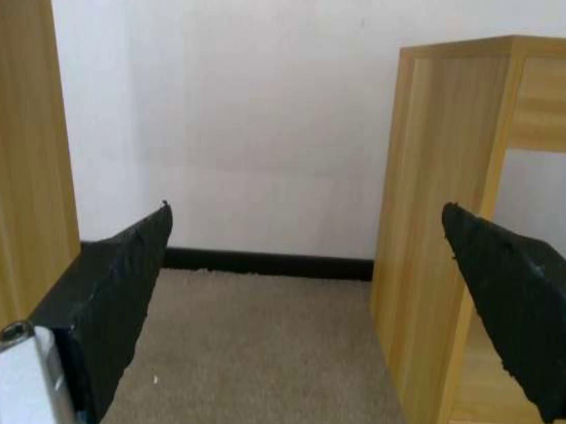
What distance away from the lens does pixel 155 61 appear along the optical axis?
82.3cm

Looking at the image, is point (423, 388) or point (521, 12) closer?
point (423, 388)

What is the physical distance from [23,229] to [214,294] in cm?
44.0

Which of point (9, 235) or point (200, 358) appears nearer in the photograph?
point (9, 235)

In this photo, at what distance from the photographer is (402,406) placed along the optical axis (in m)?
0.594

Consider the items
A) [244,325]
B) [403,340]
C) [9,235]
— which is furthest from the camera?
[244,325]

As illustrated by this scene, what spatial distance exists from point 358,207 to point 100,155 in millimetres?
700

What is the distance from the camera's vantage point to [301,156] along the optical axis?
0.875 m

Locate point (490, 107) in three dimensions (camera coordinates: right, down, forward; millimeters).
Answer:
(240, -91, 382)

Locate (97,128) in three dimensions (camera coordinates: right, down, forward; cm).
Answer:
(-48.5, -16.4, 86.4)

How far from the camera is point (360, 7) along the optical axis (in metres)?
0.782

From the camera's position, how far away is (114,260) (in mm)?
86

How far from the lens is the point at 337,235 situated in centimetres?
92.5

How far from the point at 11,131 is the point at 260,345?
0.520 meters

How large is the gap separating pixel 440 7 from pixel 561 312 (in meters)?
0.856

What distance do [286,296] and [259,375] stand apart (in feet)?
0.782

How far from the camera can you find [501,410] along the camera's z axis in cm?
49.1

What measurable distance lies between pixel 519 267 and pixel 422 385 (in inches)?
19.56

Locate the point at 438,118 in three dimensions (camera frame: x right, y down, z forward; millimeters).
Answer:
(237, -107, 506)

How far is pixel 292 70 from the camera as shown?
82.2 cm

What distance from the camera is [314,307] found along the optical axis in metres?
0.840

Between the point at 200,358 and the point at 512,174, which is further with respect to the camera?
the point at 512,174

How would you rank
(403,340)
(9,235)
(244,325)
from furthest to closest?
1. (244,325)
2. (403,340)
3. (9,235)
